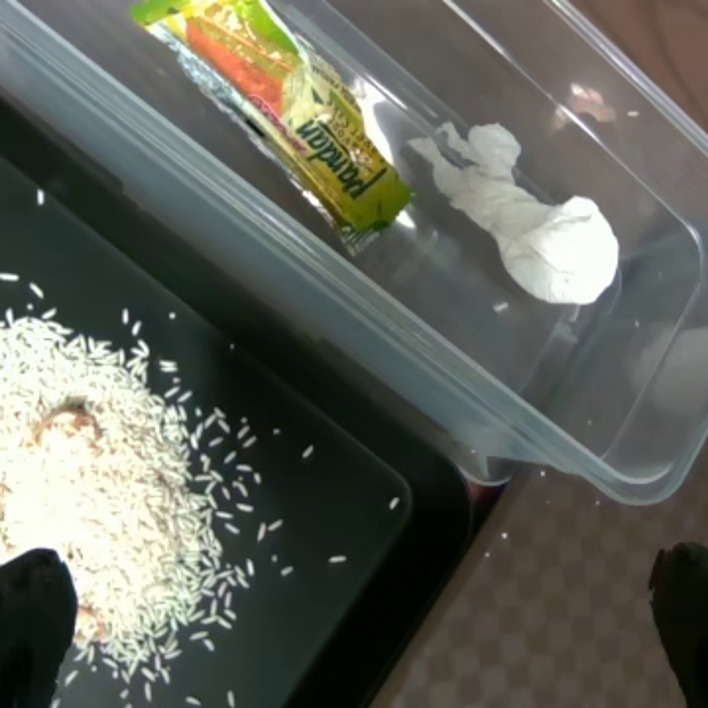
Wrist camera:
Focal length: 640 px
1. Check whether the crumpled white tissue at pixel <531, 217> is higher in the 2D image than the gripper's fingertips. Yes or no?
Yes
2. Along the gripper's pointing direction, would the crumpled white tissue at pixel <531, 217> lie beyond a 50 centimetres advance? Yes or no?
No
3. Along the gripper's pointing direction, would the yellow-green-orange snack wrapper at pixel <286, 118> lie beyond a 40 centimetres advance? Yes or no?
No
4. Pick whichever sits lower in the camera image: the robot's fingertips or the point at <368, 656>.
The point at <368, 656>
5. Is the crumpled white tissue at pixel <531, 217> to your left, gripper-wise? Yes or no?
No
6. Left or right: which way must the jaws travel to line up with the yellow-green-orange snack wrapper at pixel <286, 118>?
Left
